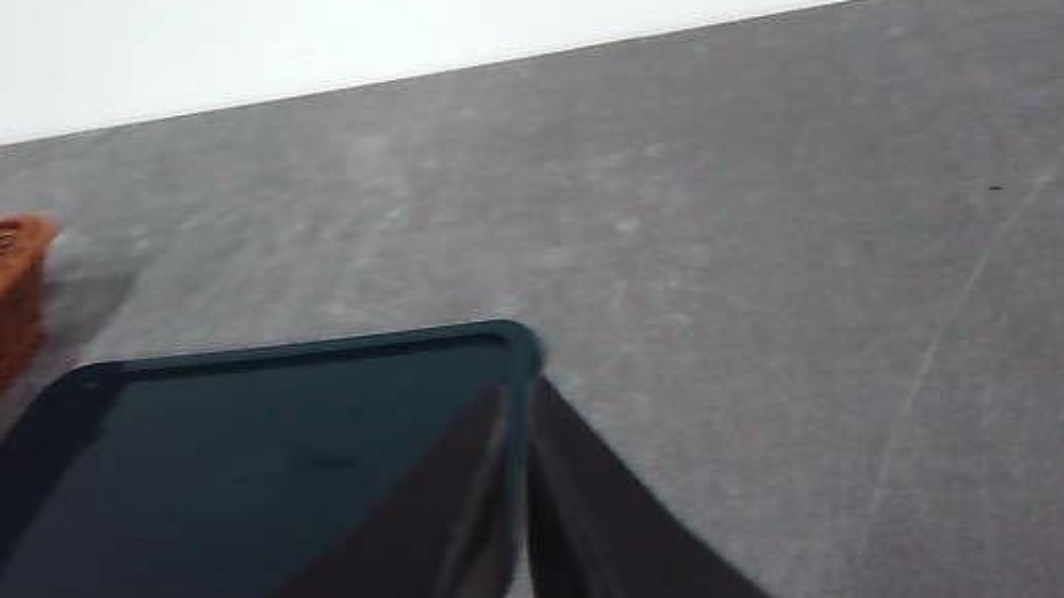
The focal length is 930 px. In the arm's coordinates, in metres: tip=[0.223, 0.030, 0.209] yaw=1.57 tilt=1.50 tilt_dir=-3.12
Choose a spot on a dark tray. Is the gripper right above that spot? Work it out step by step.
Dark tray: pixel (229, 489)
Where the gripper would land: below the picture
Error right in the picture ≈ -0.174 m
Error up in the picture ≈ 0.211 m
Picture right, in the arm's axes = (cos(yaw), sin(yaw)) = (cos(1.57), sin(1.57)) = (0.001, 1.000)
Picture up, in the arm's axes = (-sin(yaw), cos(yaw)) = (-1.000, 0.001)
Move = error right * picture right + error up * picture up = -0.174 * (0.001, 1.000) + 0.211 * (-1.000, 0.001) = (-0.211, -0.174) m
Goal = tip + move = (0.223, 0.030) + (-0.211, -0.174) = (0.012, -0.144) m
Distance to move = sqrt((-0.211)^2 + (-0.174)^2) = 0.273 m
Lined up (within 0.02 m)? 0.273 >= 0.02, so no
